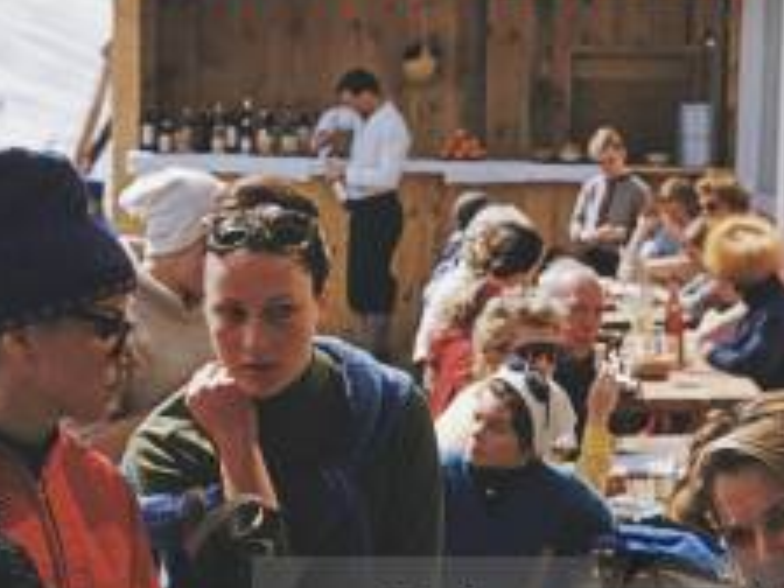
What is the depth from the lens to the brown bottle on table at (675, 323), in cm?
775.6
